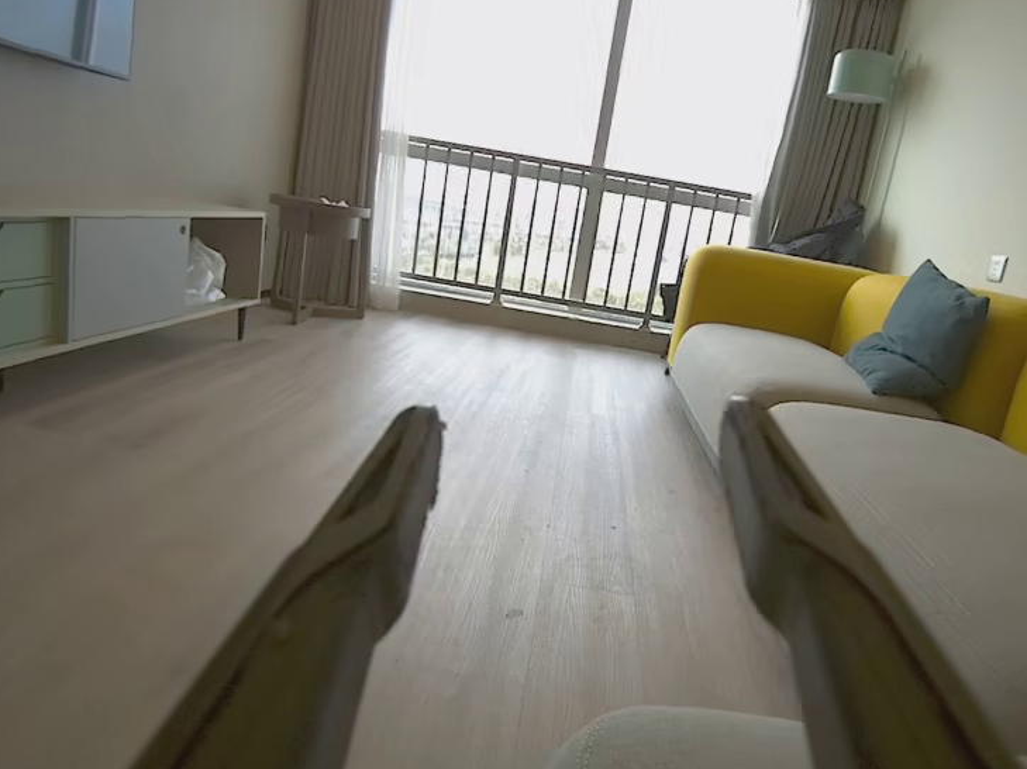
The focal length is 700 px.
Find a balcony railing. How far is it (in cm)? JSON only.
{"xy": [541, 230], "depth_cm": 381.4}
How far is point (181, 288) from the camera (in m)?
2.138
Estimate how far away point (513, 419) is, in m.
2.223
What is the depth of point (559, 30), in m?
3.723
